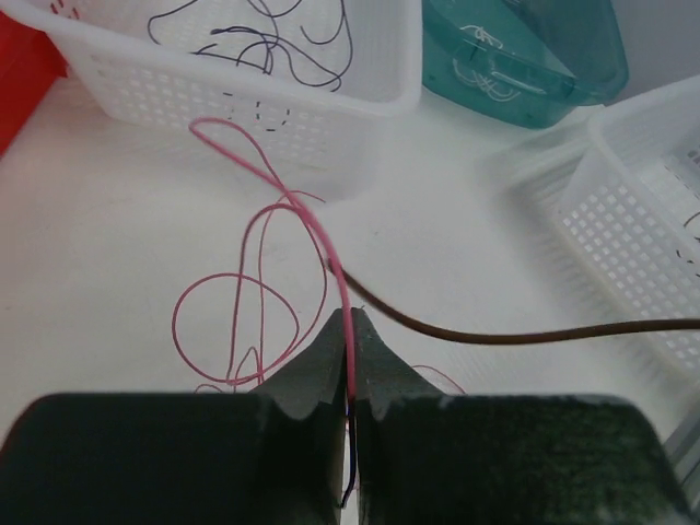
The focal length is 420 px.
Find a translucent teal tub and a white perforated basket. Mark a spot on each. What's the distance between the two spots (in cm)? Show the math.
Translucent teal tub: at (518, 60), depth ≈ 39.1 cm
White perforated basket: at (630, 201), depth ≈ 32.4 cm
Offset across the image ≈ 15.7 cm
Depth offset = 39.1 − 32.4 = 6.7 cm
Total distance = √(offset across the image² + depth offset²) = √(15.7² + 6.7²) = 17.1 cm
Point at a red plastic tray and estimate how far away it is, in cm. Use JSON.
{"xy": [30, 60], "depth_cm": 29.7}
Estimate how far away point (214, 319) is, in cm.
28.8
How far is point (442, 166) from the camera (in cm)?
41.5
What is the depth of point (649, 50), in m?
0.56
